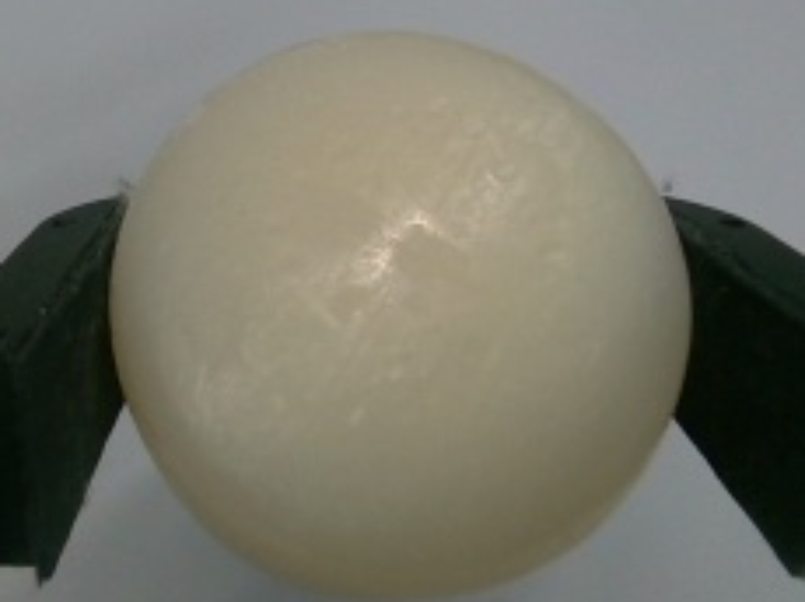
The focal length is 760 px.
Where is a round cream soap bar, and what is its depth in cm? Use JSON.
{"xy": [400, 299], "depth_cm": 7.0}
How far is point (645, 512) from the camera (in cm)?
16.0
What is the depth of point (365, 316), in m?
0.070
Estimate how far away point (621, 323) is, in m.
0.072
